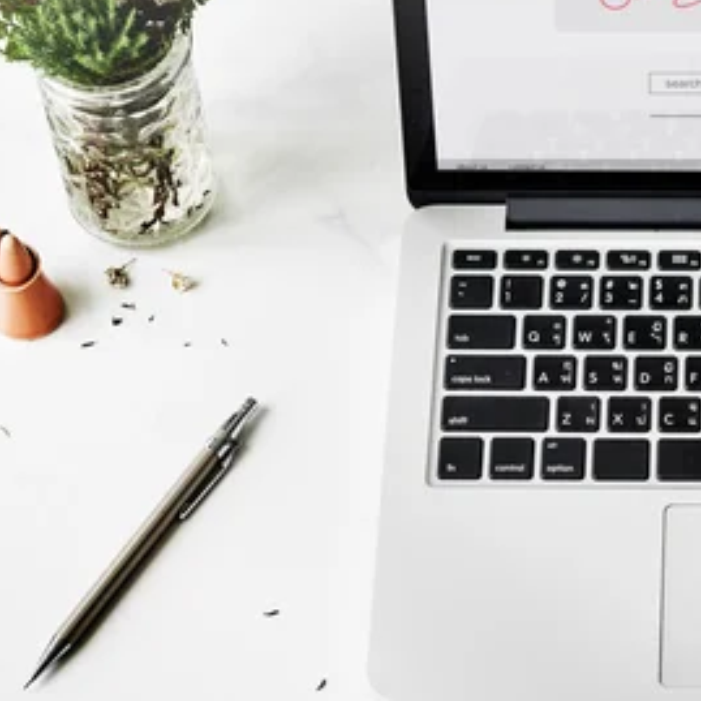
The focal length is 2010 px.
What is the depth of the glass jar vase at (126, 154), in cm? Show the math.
Edges: (187, 35), (110, 243)
Actual size ≈ 11.6 cm
Apparent size = sqrt((187 - 110)^2 + (243 - 35)^2) = 222 px
Depth = focal length * actual size / apparent size = 2010 * 11.6 / 222 = 105.0 cm
